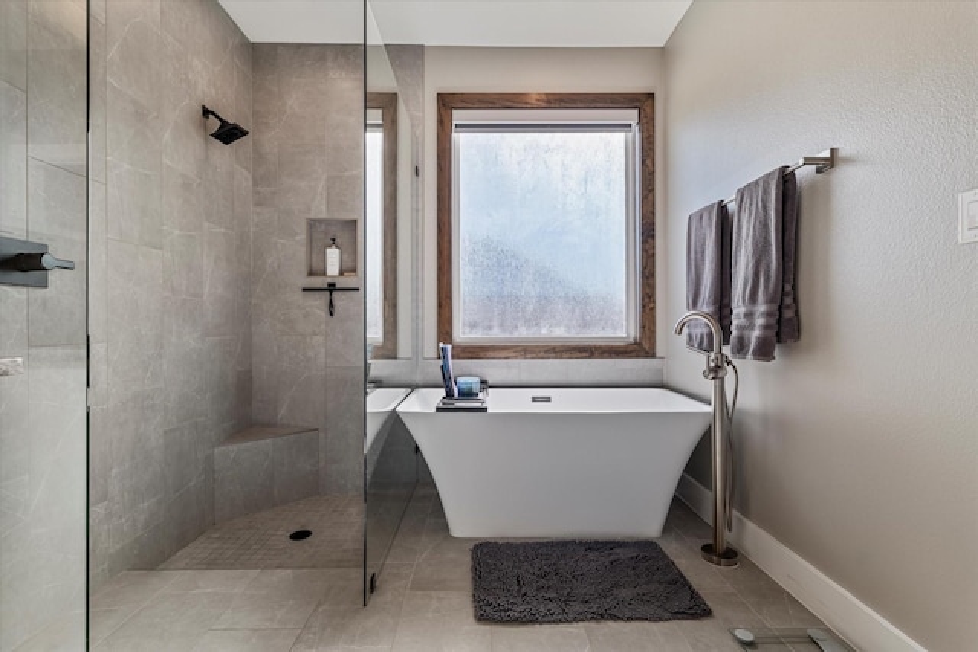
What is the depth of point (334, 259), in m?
2.68
